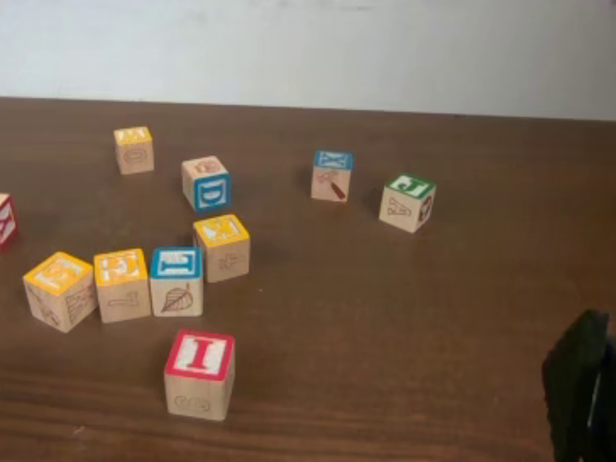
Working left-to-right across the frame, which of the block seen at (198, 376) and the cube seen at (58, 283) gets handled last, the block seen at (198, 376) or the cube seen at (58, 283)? the block
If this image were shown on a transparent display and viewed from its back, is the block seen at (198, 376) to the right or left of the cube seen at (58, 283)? left
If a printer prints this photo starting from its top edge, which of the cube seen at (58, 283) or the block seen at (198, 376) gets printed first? the cube
